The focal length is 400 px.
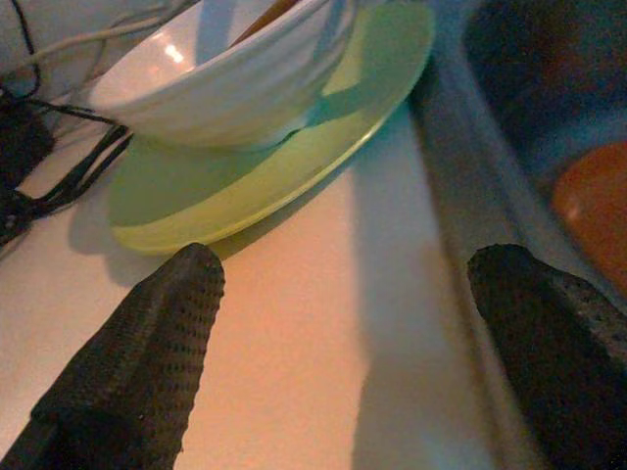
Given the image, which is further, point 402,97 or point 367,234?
point 402,97

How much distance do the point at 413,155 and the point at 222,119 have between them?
0.280 ft

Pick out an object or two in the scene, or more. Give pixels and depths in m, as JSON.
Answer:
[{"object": "pale green round plate", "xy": [293, 157], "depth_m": 0.199}, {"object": "white ribbed bowl", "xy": [215, 88], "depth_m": 0.158}]

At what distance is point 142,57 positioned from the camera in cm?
24.8

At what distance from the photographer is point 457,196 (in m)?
0.144

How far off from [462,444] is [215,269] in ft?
0.230

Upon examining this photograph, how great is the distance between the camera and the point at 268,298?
15.0cm

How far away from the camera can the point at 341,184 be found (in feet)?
0.581

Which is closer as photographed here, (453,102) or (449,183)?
(449,183)

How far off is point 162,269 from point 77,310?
15.7 centimetres

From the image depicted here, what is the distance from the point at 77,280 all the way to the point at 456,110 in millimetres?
224

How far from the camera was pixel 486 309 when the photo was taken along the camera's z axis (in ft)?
0.297

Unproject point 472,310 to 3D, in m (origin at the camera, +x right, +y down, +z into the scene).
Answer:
(0.043, 0.021, 0.111)

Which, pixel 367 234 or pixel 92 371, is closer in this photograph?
pixel 92 371

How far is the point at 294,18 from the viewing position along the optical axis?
5.91 inches

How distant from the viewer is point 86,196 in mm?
311

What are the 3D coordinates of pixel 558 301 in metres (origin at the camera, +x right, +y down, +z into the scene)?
(0.041, 0.011, 0.068)

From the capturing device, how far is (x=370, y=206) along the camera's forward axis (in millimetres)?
160
